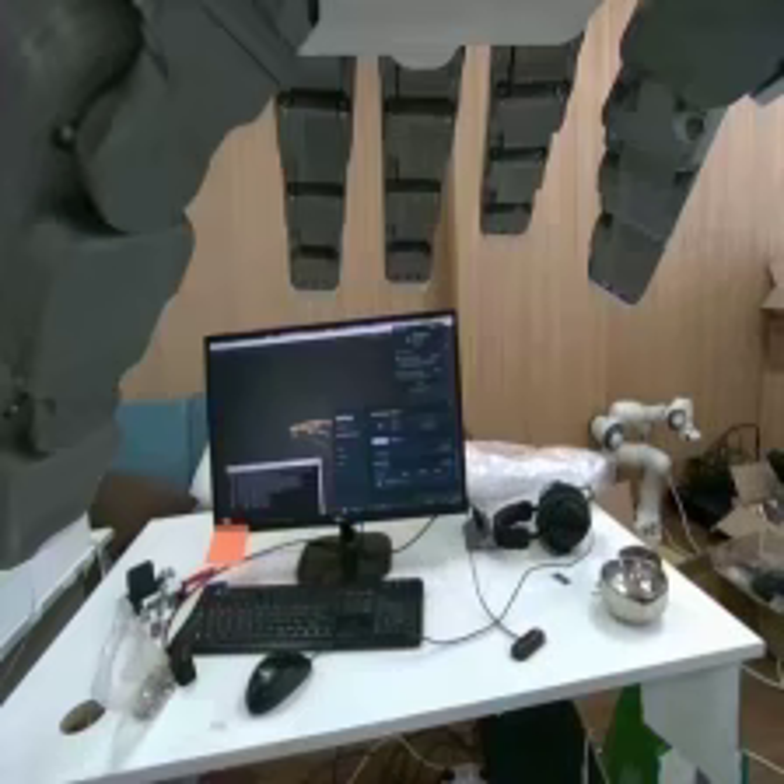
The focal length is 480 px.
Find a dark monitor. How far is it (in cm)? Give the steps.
Location: (348, 421)
Edge pixels: (210, 446), (458, 430)
Size in pixels = √((458 − 210)² + (446 − 430)²) = 249 px
Physical size ≈ 53.1 cm
Depth = focal length × physical size / size in pixels = 480 × 53.1 / 249 = 102.4 cm
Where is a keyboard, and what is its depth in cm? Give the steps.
Location: (383, 617)
Edge pixels: (186, 620), (421, 615)
Size in pixels = √((421 − 186)² + (620 − 615)²) = 235 px
Physical size ≈ 43.8 cm
Depth = focal length × physical size / size in pixels = 480 × 43.8 / 235 = 89.5 cm
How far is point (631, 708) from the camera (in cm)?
125.2
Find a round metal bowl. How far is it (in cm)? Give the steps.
Location: (635, 593)
Edge pixels: (603, 593), (666, 593)
Size in pixels = 666 − 603 = 63 px
Physical size ≈ 10.3 cm
Depth = focal length × physical size / size in pixels = 480 × 10.3 / 63 = 78.5 cm
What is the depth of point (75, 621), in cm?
94.7
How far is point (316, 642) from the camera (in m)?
0.816
